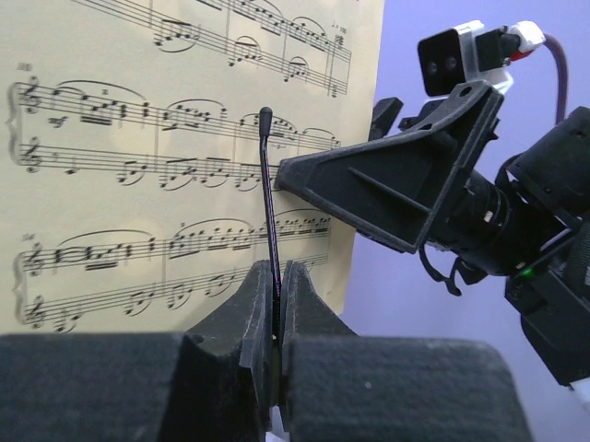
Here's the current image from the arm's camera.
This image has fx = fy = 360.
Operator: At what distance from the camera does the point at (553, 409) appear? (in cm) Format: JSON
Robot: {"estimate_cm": 55.3}
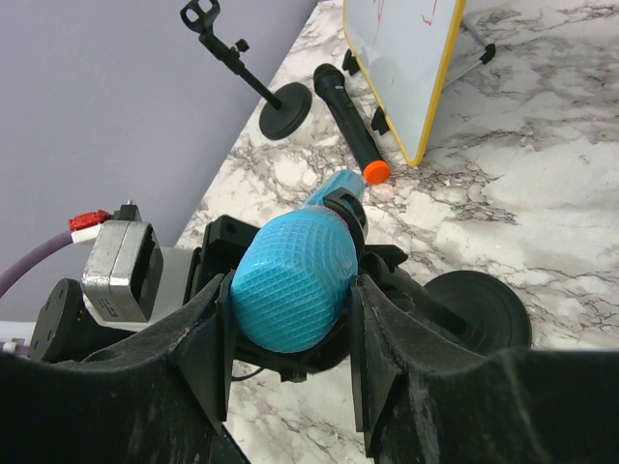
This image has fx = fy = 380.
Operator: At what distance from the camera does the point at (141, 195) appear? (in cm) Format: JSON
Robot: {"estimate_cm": 72.2}
